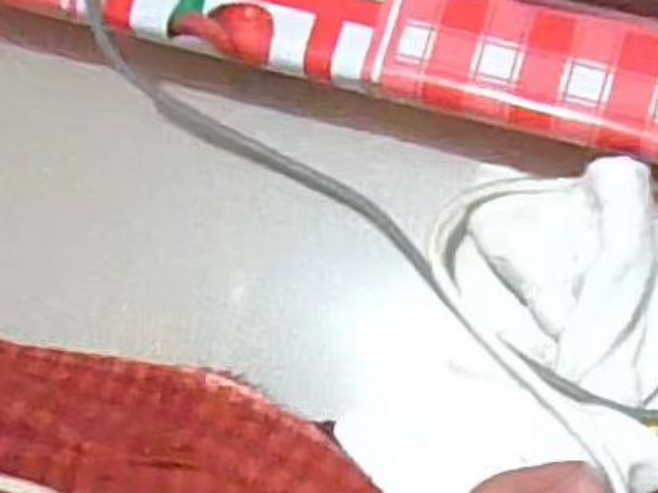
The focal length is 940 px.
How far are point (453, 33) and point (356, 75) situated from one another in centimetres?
4.7

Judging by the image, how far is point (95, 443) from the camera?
46.0cm

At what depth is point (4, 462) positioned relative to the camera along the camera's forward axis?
454mm

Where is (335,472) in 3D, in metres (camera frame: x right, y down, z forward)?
(0.003, 0.103, 0.429)

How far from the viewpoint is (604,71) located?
1.339ft

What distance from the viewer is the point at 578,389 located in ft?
1.286

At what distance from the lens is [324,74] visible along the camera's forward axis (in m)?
0.444

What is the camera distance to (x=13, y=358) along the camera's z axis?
19.20 inches

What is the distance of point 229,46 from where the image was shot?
452 millimetres

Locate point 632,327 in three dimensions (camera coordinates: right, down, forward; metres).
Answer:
(0.133, 0.034, 0.397)

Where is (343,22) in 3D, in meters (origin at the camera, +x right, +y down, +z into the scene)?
(0.009, -0.099, 0.440)

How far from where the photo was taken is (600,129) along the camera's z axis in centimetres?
40.5

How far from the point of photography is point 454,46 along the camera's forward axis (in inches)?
16.76

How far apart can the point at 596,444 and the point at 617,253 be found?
8.4 cm

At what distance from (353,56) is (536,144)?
9.0 cm
